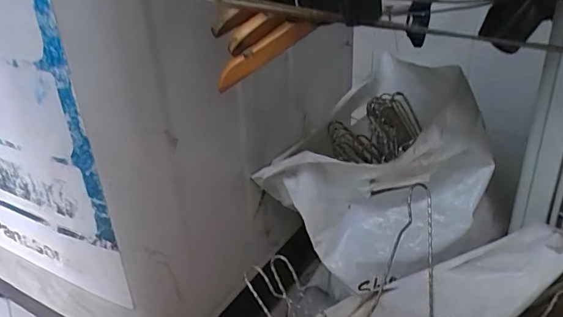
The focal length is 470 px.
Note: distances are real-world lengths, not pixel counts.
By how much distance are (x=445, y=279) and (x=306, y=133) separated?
1.046 ft

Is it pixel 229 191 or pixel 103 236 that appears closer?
pixel 103 236

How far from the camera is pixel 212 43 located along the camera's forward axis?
19.35 inches

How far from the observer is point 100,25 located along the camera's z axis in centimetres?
46.4

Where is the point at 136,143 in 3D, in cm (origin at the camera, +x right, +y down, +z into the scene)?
(-15.7, -1.6, 51.1)

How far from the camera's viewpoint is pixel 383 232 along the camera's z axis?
604 millimetres

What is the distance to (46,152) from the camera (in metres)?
0.513

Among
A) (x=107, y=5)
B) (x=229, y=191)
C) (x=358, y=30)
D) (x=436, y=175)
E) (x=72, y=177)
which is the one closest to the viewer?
(x=107, y=5)

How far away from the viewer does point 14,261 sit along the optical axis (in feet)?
2.325

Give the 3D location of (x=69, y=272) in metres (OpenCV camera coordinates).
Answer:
(-0.276, 0.148, 0.614)

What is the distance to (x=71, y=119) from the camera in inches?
18.57

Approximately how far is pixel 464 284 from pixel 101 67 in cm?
43.5

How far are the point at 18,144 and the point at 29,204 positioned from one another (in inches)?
3.44

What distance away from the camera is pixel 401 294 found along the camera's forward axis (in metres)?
0.510

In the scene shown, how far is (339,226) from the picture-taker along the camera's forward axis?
2.011 feet

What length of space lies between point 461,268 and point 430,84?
12.48 inches

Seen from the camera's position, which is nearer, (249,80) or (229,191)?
(229,191)

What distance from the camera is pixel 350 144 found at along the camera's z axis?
29.26 inches

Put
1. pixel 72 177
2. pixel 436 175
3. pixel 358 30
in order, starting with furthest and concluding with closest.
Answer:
pixel 358 30
pixel 436 175
pixel 72 177

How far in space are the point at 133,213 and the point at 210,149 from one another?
0.428ft

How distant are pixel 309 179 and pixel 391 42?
0.915ft

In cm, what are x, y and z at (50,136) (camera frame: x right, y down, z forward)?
(-24.3, -2.3, 49.6)

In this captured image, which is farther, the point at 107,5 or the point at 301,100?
the point at 301,100
